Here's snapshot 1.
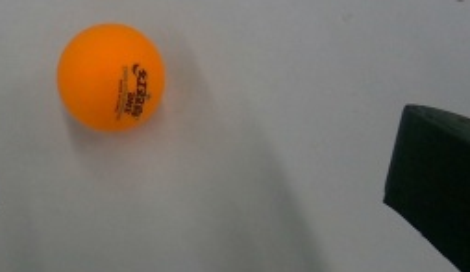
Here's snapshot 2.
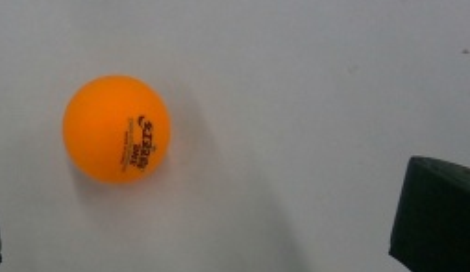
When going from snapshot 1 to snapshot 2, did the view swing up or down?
up
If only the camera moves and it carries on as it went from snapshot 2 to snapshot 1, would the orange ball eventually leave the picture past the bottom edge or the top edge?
the top edge
